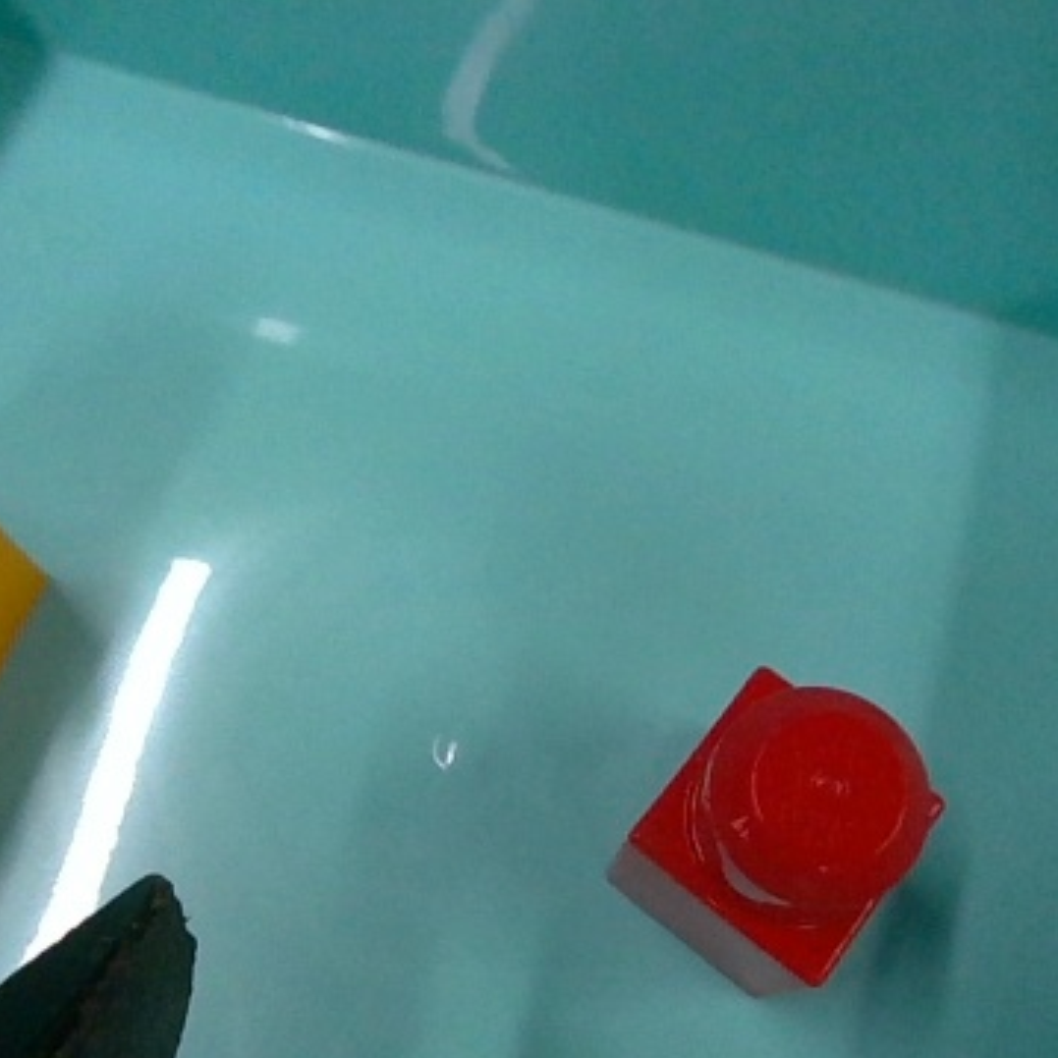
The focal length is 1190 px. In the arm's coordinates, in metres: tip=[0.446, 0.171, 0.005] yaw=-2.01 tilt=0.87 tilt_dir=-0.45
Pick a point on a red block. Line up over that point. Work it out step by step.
Red block: at (782, 823)
Going straight down, the gripper lands at: (613, 1018)
Gap right in the picture ≈ 0.014 m
Gap up in the picture ≈ 0.017 m
Picture right, in the arm's axes = (cos(yaw), sin(yaw)) = (cos(-2.01), sin(-2.01)) = (-0.425, -0.905)
Picture up, in the arm's axes = (-sin(yaw), cos(yaw)) = (0.905, -0.425)
Move = gap right × picture right + gap up × picture up = 0.014 × (-0.425, -0.905) + 0.017 × (0.905, -0.425) = (0.009, -0.020) m
Target = tip + move = (0.446, 0.171) + (0.009, -0.020) = (0.455, 0.151) m
Distance to move = √(0.009² + (-0.020)²) = 0.022 m
Already lined up (within 0.02 m)? 0.022 ≥ 0.02, so no
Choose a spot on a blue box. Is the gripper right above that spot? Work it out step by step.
Blue box: at (635, 128)
Going straight down, the gripper lands at: (613, 1018)
Gap right in the picture ≈ 0.001 m
Gap up in the picture ≈ 0.139 m
Picture right, in the arm's axes = (cos(yaw), sin(yaw)) = (cos(-2.01), sin(-2.01)) = (-0.425, -0.905)
Picture up, in the arm's axes = (-sin(yaw), cos(yaw)) = (0.905, -0.425)
Move = gap right × picture right + gap up × picture up = 0.001 × (-0.425, -0.905) + 0.139 × (0.905, -0.425) = (0.125, -0.060) m
Target = tip + move = (0.446, 0.171) + (0.125, -0.060) = (0.571, 0.111) m
Distance to move = √(0.125² + (-0.060)²) = 0.139 m
Lined up (within 0.02 m)? 0.139 ≥ 0.02, so no
